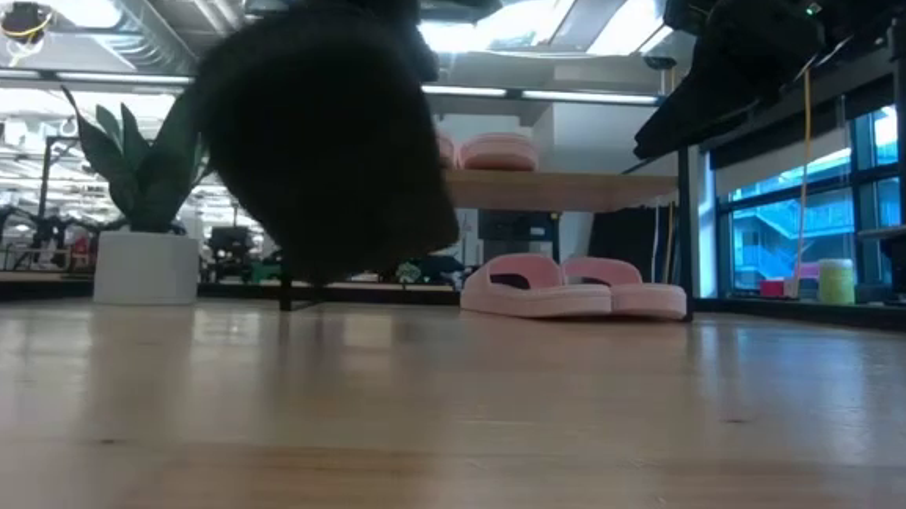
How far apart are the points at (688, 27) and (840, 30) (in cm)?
10.0
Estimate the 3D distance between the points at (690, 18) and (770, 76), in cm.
9.6
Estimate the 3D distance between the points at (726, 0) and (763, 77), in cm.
5.7
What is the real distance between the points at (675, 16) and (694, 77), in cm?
8.5
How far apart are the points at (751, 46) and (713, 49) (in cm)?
3.1
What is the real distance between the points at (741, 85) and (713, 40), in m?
0.099
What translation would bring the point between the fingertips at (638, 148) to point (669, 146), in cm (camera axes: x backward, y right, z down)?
-1.5, 3.2, -0.4
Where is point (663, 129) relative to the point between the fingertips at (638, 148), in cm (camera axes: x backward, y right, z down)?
3.6, 0.2, -0.8
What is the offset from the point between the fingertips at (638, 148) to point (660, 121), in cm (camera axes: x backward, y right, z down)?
3.5, 0.0, -1.4
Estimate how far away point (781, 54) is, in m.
0.294
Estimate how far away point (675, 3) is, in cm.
39.0
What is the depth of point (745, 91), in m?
0.333
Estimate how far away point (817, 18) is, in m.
0.343
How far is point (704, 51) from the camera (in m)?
0.343
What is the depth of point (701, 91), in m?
0.357
